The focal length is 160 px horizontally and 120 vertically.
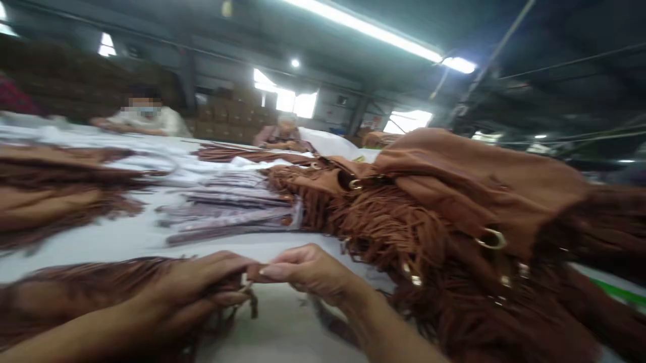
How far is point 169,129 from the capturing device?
4.268ft

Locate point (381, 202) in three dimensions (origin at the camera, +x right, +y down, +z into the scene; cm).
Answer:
(13.4, 5.6, 32.7)

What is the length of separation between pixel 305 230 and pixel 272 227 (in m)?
0.087

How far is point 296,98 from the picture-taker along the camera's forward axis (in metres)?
8.028

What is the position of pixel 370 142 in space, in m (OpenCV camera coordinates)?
(0.505, -0.478, 1.477)

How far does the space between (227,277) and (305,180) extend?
0.300 metres

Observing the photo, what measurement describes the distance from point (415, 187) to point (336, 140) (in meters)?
0.654

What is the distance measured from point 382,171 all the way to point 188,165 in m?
0.785

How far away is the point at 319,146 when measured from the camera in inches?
37.07

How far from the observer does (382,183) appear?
0.393 meters

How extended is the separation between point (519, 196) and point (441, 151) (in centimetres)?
16.1

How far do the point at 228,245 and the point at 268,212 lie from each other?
12.3 centimetres

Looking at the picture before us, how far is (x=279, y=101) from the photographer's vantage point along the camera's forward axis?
7702 mm

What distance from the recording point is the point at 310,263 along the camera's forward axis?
19.7 cm

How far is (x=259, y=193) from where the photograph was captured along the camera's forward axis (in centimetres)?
44.9

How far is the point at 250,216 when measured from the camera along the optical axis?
393 millimetres

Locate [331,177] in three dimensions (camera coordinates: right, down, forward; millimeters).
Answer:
(49, -16, 489)

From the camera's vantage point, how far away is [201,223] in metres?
0.361

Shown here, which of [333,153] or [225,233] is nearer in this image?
[225,233]

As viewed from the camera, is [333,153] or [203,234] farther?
[333,153]
